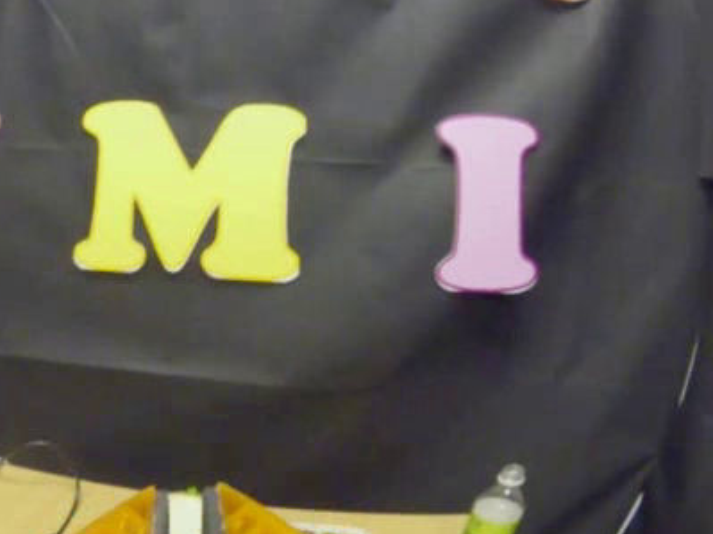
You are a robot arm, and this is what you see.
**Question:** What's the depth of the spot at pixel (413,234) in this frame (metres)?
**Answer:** about 0.897 metres

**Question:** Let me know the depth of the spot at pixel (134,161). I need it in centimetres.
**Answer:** about 85.4 centimetres

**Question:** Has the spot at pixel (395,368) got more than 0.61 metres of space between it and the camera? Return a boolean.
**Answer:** true

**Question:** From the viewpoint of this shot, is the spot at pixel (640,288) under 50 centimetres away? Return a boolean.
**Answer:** false

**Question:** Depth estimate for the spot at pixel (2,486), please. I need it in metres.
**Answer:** about 0.663 metres

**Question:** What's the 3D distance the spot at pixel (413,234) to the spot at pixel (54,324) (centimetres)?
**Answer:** about 60.1 centimetres

